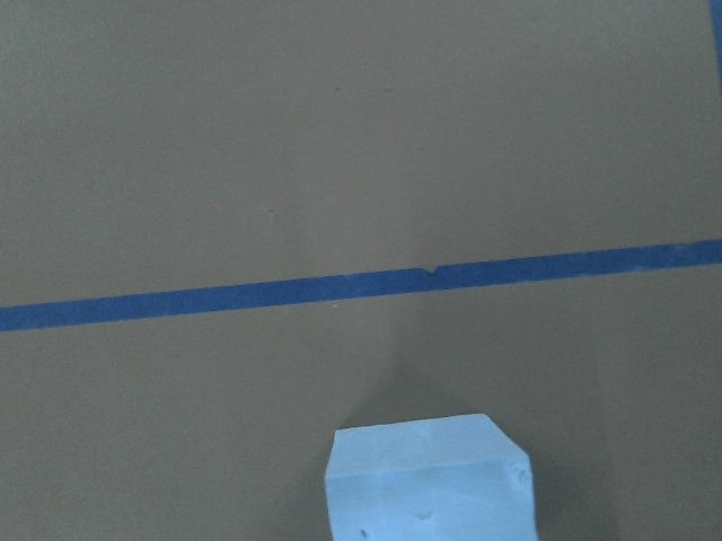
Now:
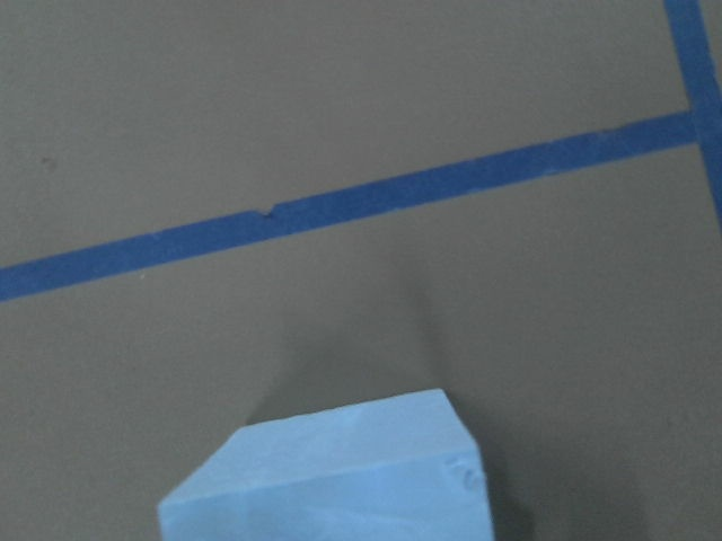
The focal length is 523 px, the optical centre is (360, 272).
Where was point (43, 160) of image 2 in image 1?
[272, 211]
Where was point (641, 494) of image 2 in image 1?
[674, 506]
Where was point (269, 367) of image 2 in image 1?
[419, 383]
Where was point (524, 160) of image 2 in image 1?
[621, 258]
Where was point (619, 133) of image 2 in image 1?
[691, 247]
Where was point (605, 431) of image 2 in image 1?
[654, 458]
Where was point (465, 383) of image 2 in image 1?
[559, 412]
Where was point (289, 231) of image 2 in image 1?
[446, 286]
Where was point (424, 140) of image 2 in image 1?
[551, 234]
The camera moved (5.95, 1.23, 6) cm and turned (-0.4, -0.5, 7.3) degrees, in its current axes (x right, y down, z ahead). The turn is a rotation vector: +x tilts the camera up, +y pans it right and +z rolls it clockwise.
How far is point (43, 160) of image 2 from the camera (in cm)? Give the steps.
Match in image 1: (272, 211)
Lens distortion: small
With the camera's turn undone = (272, 211) rotated by (0.4, 0.5, -7.3) degrees = (269, 219)
Shift in x = 269 - 43 = 226 px
Pixels from centre = 269 - 360 = -91 px
Depth = (focal length * move right - pixels from centre * move ahead) / shift = (523 * 5.95 - (-91) * 6) / 226 = (3111.85 - (-546)) / 226 = 3657.85 / 226 = 16.2 cm
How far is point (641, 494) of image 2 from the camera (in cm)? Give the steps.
Match in image 1: (674, 506)
Lens distortion: small
With the camera's turn undone = (674, 506) rotated by (0.4, 0.5, -7.3) degrees = (706, 461)
Shift in x = 706 - 641 = 65 px
Pixels from centre = 706 - 360 = 346 px
Depth = (focal length * move right - pixels from centre * move ahead) / shift = (523 * 5.95 - 346 * 6) / 65 = (3111.85 - 2076) / 65 = 1035.85 / 65 = 15.9 cm
